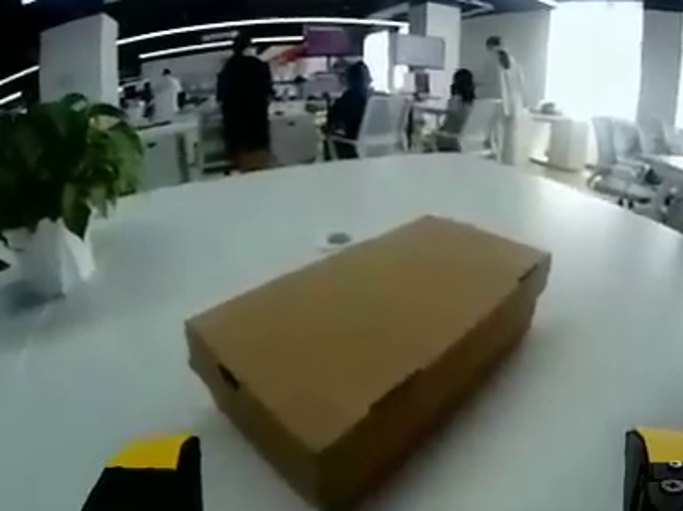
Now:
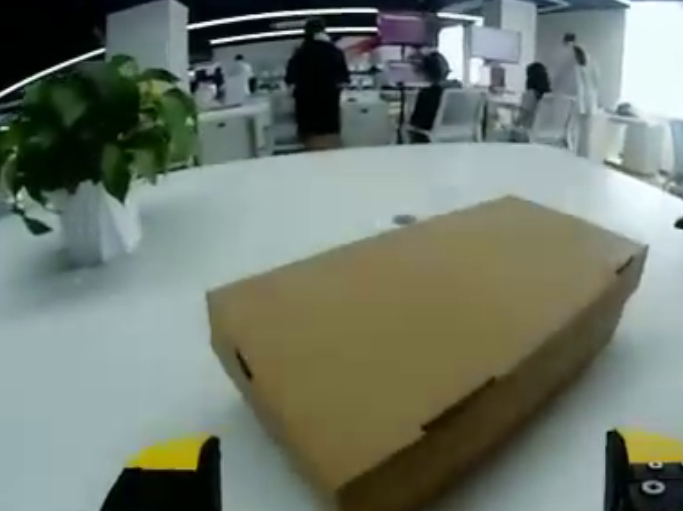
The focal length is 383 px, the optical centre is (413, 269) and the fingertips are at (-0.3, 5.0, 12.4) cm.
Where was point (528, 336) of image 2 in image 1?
[445, 335]
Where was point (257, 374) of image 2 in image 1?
[242, 381]
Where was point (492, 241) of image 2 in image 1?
[414, 262]
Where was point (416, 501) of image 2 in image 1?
[375, 471]
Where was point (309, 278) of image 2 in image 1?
[272, 303]
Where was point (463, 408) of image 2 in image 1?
[401, 392]
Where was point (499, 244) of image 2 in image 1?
[420, 264]
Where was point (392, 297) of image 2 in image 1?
[338, 314]
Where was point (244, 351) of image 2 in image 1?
[228, 365]
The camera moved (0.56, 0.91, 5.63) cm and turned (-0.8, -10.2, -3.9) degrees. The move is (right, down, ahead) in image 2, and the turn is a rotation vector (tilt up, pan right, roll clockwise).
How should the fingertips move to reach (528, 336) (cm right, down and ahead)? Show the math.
Match in image 1: (445, 335)
Lens distortion: too large to triangulate
Estimated depth: about 18.1 cm
Right of the camera: about 5.7 cm
Down from the camera: about 3.3 cm
Offset = (right, down, depth) - fingertips = (5.7, 3.3, 18.1) - (-0.3, 5.0, 12.4) = (6.0, -1.7, 5.7) cm
If I closed now, would that point be between the fingertips? no
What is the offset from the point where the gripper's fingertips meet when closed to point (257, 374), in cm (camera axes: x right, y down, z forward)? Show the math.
Match in image 1: (242, 381)
Lens distortion: too large to triangulate
Estimated depth: about 15.3 cm
Right of the camera: about -6.8 cm
Down from the camera: about 4.6 cm
Offset = (right, down, depth) - fingertips = (-6.8, 4.6, 15.3) - (-0.3, 5.0, 12.4) = (-6.5, -0.4, 2.9) cm
If I closed now, would that point be between the fingertips? no
